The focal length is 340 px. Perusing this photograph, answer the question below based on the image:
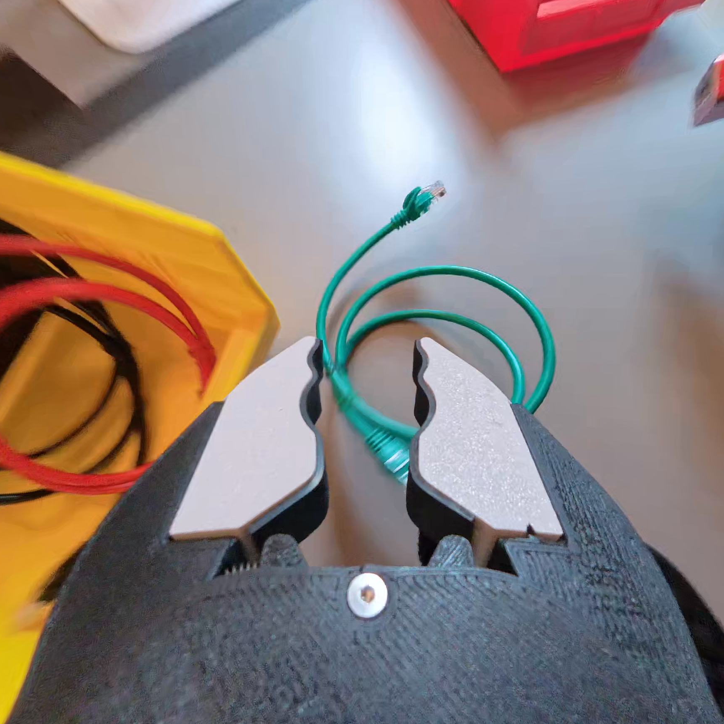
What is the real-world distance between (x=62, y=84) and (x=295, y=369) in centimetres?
36.5

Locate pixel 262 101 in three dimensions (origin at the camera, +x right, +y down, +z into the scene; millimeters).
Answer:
(-84, -220, 289)

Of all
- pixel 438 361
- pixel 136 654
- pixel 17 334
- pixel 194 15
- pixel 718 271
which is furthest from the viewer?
pixel 194 15

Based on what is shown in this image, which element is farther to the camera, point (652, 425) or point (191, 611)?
point (652, 425)

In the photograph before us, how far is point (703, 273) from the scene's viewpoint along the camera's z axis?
0.262 meters

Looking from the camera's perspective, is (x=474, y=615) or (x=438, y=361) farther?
(x=438, y=361)

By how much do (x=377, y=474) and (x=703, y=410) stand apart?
0.765 ft

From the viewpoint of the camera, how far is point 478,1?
11.75 inches

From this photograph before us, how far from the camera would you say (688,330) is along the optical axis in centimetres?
24.7

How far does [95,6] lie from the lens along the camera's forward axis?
0.301m

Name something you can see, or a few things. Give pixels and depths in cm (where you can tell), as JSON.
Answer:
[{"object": "grey table", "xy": [576, 268], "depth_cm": 25.9}, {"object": "red cord", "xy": [55, 294]}, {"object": "red bin", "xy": [576, 16], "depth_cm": 26.7}, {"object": "green ethernet cord", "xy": [445, 294]}, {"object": "yellow bin", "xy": [150, 242], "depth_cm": 15.7}]

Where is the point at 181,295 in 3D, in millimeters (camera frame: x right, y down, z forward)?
(-106, -38, 199)

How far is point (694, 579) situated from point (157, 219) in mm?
350

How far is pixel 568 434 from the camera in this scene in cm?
22.3

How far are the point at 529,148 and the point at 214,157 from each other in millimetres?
263

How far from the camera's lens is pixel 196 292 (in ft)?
0.616

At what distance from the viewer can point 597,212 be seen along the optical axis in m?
0.274

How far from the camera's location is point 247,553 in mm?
64
